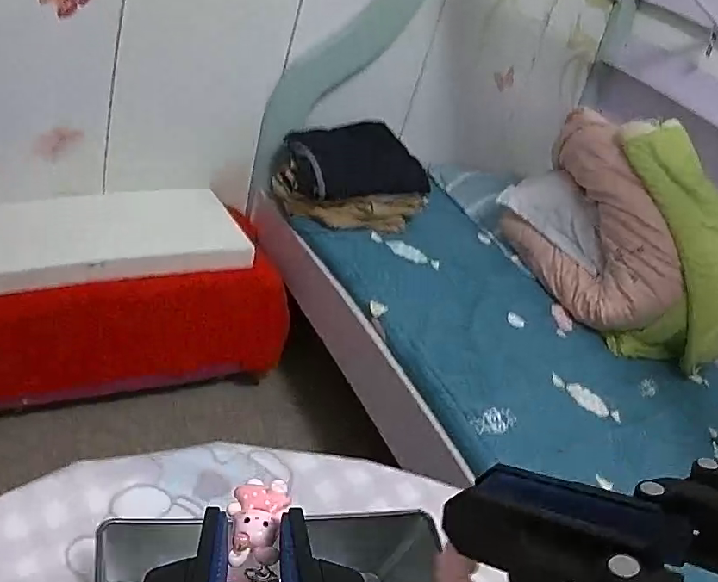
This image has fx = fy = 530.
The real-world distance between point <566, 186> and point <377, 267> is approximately 61 centimeters.
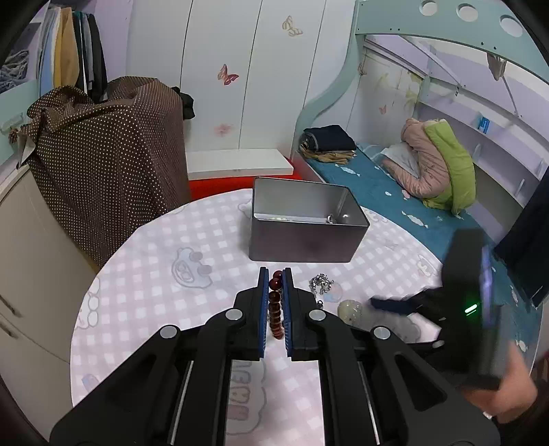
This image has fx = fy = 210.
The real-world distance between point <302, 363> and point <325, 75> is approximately 149 centimeters.
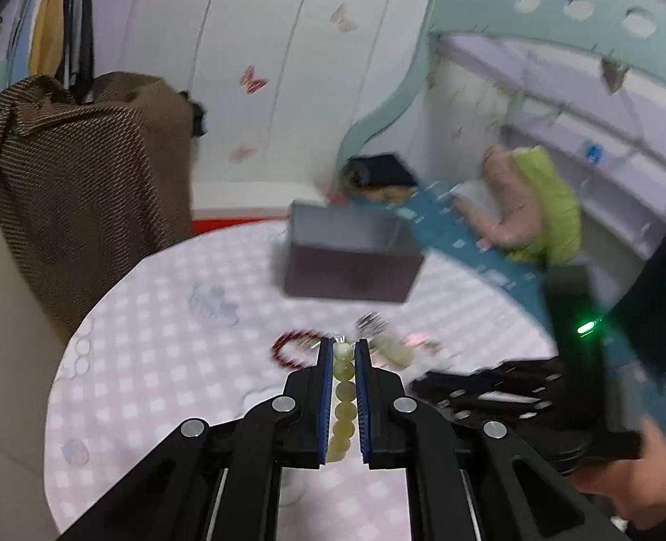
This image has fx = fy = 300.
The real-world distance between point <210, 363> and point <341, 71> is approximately 138 centimeters.
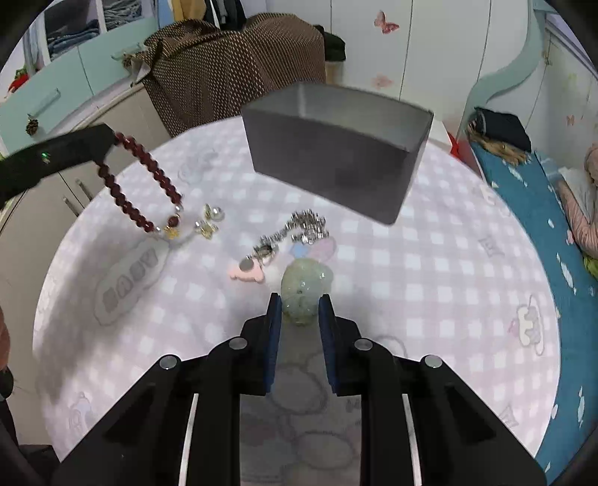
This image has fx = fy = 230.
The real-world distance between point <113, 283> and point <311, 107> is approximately 26 centimeters.
